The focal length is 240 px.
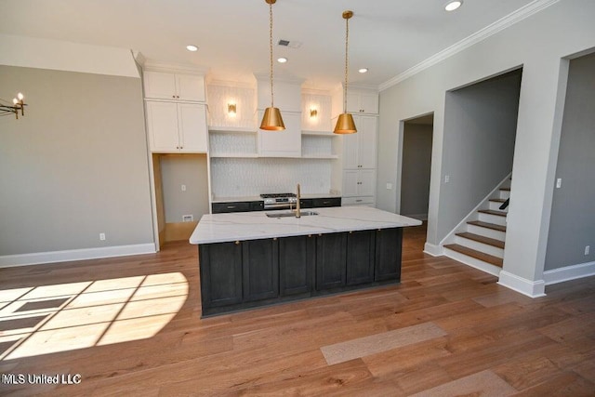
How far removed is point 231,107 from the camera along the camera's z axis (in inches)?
179

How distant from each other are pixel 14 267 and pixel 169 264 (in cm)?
209

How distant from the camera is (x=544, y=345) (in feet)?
6.21

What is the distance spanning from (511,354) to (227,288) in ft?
7.62

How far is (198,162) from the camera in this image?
4609mm

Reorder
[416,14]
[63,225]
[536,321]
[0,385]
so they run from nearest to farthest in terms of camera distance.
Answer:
[0,385], [536,321], [416,14], [63,225]

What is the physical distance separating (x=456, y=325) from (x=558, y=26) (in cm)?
294

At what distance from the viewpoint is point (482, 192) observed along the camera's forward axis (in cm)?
400

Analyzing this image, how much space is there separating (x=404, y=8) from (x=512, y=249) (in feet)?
9.46

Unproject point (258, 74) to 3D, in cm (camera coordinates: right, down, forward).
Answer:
(-66, -212, 416)

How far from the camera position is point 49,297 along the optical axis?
8.59 feet

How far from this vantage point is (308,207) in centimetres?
456

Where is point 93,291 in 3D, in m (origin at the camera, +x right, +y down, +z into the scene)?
(-2.30, 1.05, 2.74)

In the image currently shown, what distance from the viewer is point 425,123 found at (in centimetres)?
595

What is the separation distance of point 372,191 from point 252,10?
12.1ft

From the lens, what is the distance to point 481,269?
10.8ft

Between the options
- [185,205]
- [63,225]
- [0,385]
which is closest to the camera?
[0,385]

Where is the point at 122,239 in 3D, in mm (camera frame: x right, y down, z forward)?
(-2760, 644, 3826)

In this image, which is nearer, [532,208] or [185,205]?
[532,208]

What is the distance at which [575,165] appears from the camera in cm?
278

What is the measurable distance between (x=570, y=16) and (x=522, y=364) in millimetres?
3005

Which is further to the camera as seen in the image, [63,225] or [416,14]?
[63,225]

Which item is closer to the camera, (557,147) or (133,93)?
(557,147)
